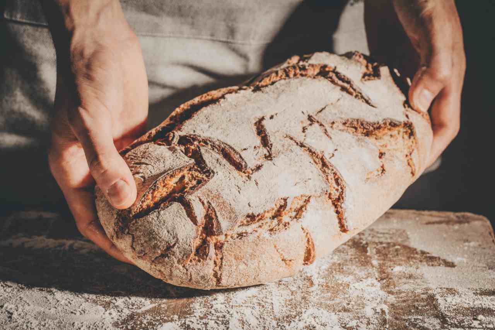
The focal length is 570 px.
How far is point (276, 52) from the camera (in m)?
0.579
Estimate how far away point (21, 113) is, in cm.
55.7
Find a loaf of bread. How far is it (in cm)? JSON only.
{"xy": [269, 173], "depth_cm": 41.5}
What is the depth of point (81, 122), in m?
0.406
